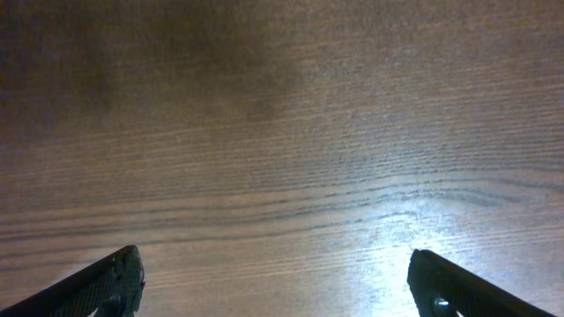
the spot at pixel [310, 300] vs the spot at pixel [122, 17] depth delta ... 3.8 centimeters
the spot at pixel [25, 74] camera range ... 15.1 centimeters
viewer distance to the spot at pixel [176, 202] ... 16.8 centimeters
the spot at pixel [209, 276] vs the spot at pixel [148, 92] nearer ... the spot at pixel [148, 92]
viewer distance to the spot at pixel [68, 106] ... 15.5 centimeters
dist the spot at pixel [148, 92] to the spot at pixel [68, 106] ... 4.5 centimeters
